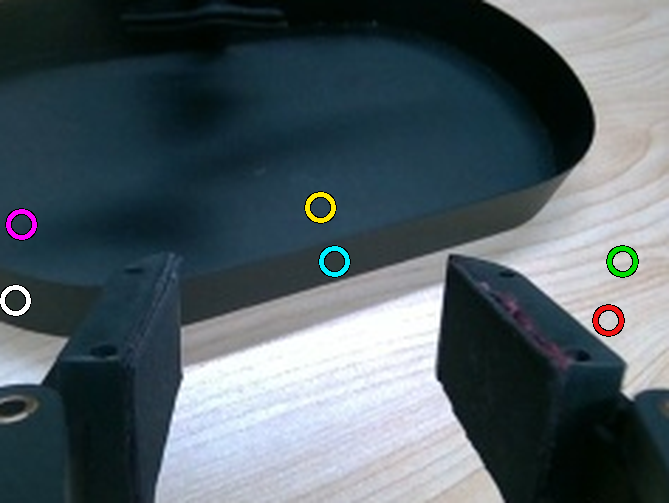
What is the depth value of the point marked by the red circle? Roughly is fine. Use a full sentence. Measured from the camera, the point marked by the red circle is 10 inches away.
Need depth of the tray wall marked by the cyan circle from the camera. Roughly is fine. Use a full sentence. Looking through the camera, the tray wall marked by the cyan circle is about 8 inches away.
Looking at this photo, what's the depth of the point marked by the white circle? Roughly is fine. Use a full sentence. From the lens, the point marked by the white circle is about 7 inches away.
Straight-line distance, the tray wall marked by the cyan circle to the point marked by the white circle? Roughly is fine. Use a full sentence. distance from the tray wall marked by the cyan circle to the point marked by the white circle is roughly 4 inches
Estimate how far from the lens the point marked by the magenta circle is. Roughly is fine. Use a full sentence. The estimated depth of the point marked by the magenta circle from the camera is 8 inches.
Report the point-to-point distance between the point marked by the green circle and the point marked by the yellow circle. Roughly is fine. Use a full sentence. The straight-line distance between the point marked by the green circle and the point marked by the yellow circle is 5 inches.
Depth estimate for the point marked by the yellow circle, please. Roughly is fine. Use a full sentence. The distance from the camera to the point marked by the yellow circle is 10 inches.
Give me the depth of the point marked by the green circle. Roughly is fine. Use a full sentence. The depth at the point marked by the green circle is 11 inches.
